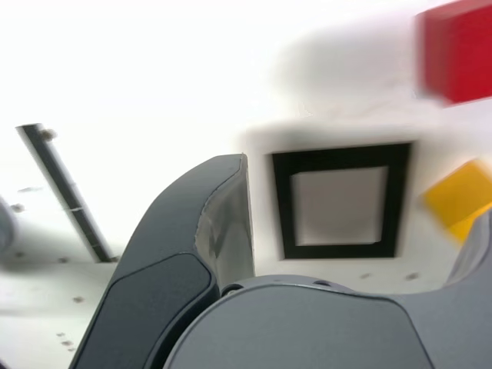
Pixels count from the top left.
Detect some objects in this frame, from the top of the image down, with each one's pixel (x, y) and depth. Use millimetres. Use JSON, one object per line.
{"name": "red block", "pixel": [455, 45], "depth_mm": 138}
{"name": "black square frame", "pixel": [396, 157], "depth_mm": 200}
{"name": "black metal strip", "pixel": [51, 167], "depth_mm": 247}
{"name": "yellow block", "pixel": [465, 194], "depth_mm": 187}

